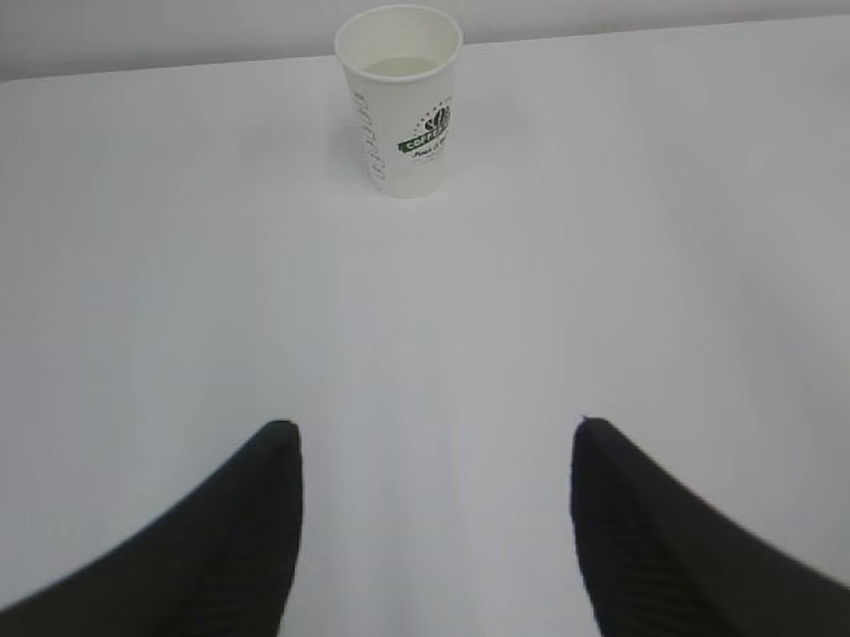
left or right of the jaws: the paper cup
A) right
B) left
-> B
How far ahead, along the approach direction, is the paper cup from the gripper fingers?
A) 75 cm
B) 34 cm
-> B
